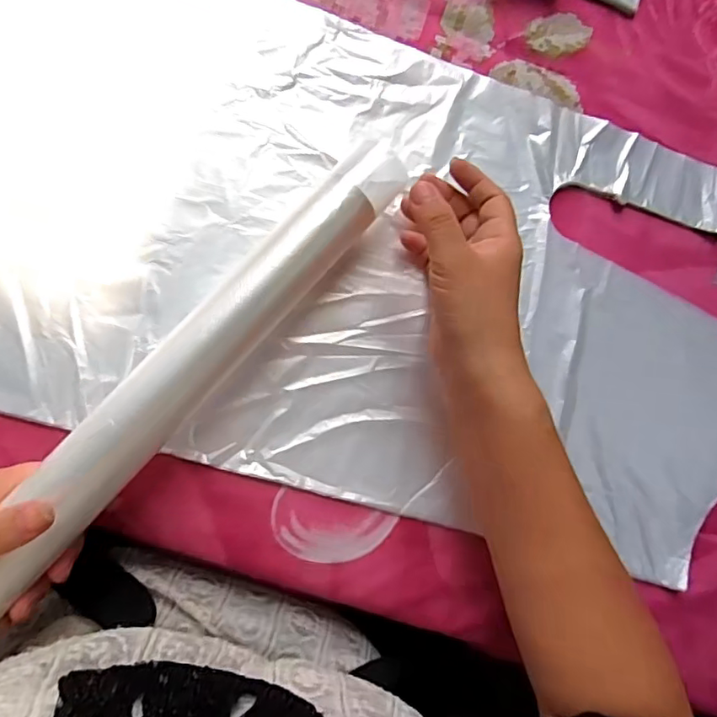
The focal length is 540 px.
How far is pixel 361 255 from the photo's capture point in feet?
1.15

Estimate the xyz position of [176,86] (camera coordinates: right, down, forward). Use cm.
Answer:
(-11.5, -17.2, 32.9)

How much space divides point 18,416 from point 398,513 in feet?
0.77

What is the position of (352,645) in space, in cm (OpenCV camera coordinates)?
(-0.4, 19.7, 38.6)

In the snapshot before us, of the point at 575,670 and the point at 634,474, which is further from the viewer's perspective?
the point at 634,474

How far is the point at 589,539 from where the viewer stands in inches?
11.41

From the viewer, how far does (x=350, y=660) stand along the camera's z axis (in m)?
0.37

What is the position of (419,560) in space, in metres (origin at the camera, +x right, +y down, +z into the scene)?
(0.040, 0.131, 0.361)

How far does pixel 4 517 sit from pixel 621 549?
36.9cm

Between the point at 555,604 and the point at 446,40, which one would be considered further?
the point at 446,40

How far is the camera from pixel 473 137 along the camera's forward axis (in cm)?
36.5

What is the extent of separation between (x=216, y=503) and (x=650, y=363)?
12.13 inches

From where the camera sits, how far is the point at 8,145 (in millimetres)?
317

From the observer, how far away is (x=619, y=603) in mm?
282

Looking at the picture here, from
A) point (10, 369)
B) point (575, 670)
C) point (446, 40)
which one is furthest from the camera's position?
point (446, 40)

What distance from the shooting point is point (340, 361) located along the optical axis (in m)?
0.35

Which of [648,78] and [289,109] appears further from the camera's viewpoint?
[648,78]

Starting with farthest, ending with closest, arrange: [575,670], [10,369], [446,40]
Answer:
1. [446,40]
2. [10,369]
3. [575,670]

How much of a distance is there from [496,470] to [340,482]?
0.354 feet

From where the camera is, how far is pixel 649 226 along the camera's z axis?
384mm

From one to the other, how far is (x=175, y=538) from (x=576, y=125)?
0.39 metres

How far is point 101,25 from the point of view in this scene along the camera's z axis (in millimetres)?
322

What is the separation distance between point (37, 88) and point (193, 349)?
0.19m
